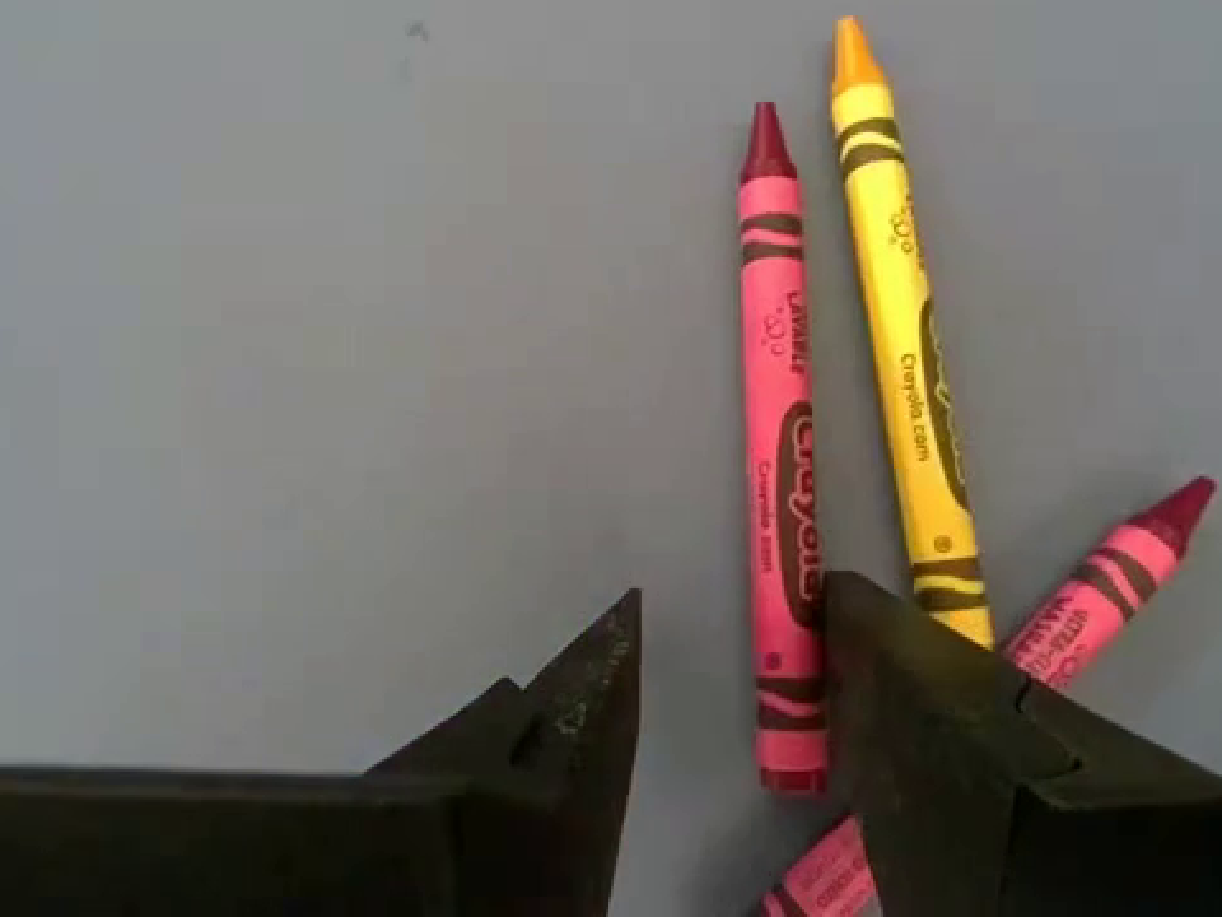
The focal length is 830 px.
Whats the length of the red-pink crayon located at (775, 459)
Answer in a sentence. It measures roughly 0.090 m.
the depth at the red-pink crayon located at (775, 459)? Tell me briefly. Approximately 0.104 m.
